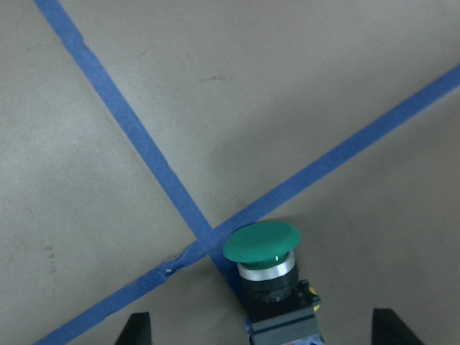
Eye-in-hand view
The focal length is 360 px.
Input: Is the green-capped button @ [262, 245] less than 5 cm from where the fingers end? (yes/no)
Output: yes
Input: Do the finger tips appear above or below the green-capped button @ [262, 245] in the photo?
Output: below
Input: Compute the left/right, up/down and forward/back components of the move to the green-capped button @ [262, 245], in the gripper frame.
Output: right: 0.3 cm, then up: 2.9 cm, then forward: 1.6 cm
